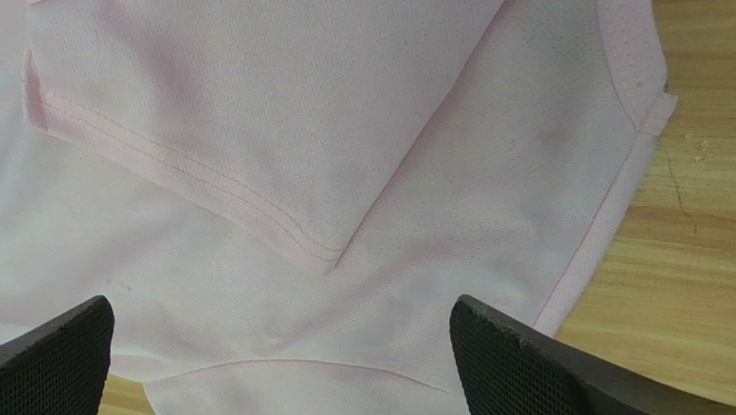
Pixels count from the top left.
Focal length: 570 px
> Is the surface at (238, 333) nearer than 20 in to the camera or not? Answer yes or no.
Yes.
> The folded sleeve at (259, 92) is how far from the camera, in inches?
Close to 8.9 in.
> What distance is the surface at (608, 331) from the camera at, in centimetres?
23.6 cm, roughly.
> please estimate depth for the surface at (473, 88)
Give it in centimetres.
I'd say 21.2 cm.
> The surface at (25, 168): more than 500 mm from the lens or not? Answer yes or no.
No.
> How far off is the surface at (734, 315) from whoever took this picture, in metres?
The depth is 0.226 m.
